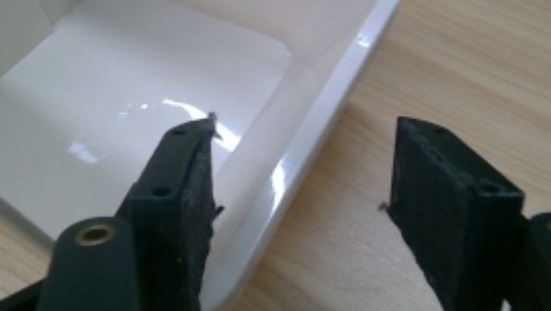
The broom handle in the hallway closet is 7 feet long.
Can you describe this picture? Two black gripper fingers with worn inner pads are held open above a glossy white tray on a light wood-grain surface.
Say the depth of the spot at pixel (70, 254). 0.063 m
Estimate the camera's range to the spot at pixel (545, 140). 0.180 m
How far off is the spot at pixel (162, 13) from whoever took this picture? 0.218 m
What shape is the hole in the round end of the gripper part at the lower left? The hole is round.
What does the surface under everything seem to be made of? It seems to be made of light wood or a wood-look laminate.
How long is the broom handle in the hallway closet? 7 feet
